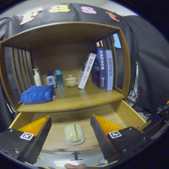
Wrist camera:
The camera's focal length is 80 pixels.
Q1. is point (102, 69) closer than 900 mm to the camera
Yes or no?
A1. Yes.

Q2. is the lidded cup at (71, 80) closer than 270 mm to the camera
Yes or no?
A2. No.

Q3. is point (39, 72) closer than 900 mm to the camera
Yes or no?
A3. Yes.

